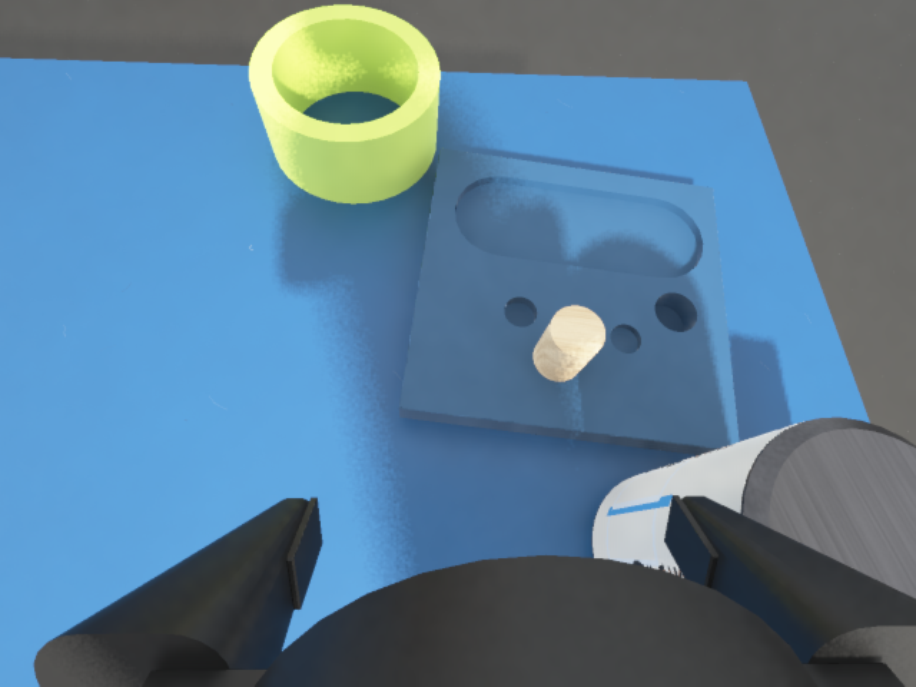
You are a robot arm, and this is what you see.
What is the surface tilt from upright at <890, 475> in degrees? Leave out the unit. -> 90
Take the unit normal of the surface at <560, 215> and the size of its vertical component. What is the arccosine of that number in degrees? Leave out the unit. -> 0
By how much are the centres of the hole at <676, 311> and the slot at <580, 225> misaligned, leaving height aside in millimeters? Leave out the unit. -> 68
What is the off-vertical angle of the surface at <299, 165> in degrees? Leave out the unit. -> 0
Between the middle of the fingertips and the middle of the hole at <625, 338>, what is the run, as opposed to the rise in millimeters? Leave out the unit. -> 124
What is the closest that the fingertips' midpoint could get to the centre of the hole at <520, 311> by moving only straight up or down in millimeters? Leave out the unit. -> 109
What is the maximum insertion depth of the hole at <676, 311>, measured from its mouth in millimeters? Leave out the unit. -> 15
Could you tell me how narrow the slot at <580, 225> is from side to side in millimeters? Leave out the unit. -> 52
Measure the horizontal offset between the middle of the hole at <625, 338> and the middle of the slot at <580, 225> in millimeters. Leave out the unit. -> 69
